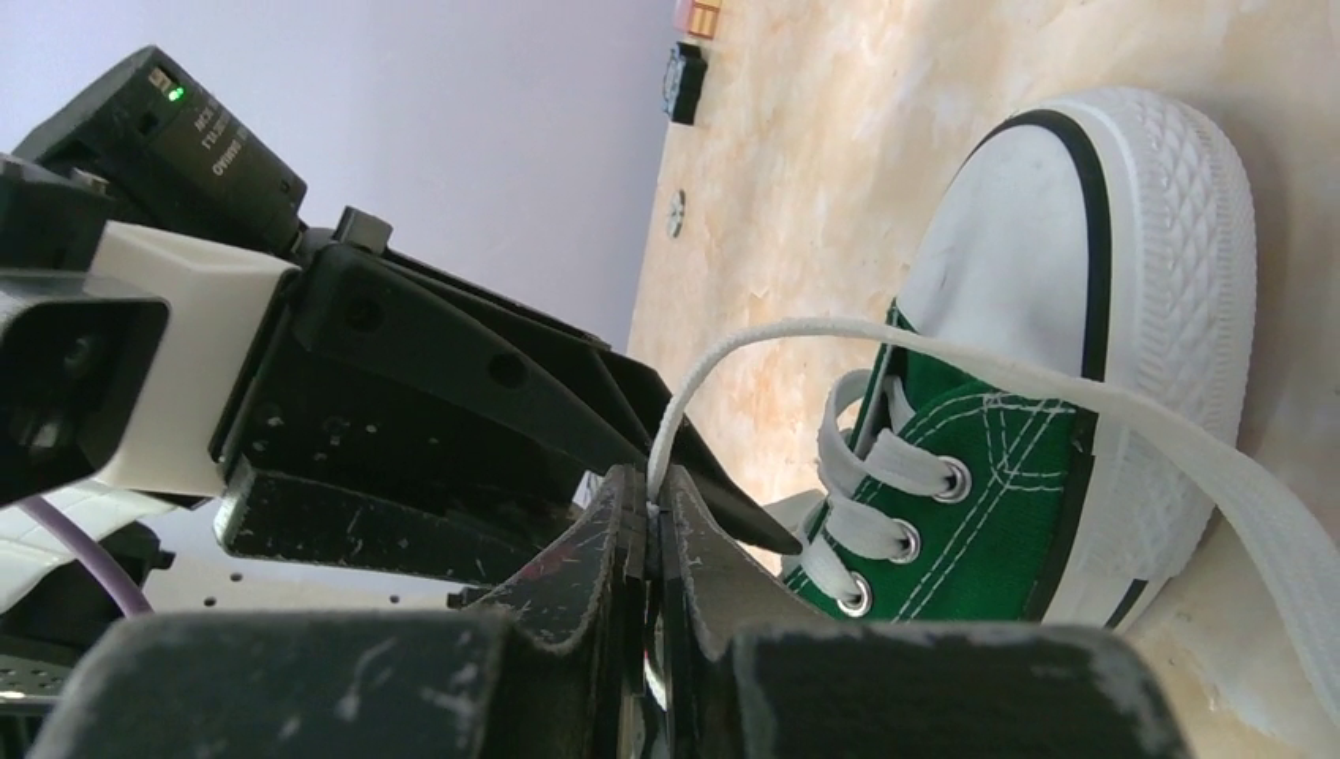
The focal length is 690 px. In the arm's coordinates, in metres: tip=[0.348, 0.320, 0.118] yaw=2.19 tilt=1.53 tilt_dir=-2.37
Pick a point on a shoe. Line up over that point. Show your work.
Shoe: at (1035, 465)
Going straight down, the gripper lands at: (845, 502)
Error right in the image: about 0.040 m
Error up in the image: about -0.006 m (measured in the arm's xy plane; from this camera angle, the point appears above the landing spot)
Image right, in the arm's axes = (cos(yaw), sin(yaw)) = (cos(2.19), sin(2.19)) = (-0.580, 0.814)
Image up, in the arm's axes = (-sin(yaw), cos(yaw)) = (-0.814, -0.580)
Move = error right * image right + error up * image up = 0.040 * (-0.580, 0.814) + (-0.006) * (-0.814, -0.580) = (-0.018, 0.036) m
New position = tip + move = (0.348, 0.320) + (-0.018, 0.036) = (0.330, 0.356) m
Length of the move = sqrt((-0.018)^2 + 0.036^2) = 0.040 m
Lined up before moving (within 0.02 m)? 0.040 >= 0.02, so no
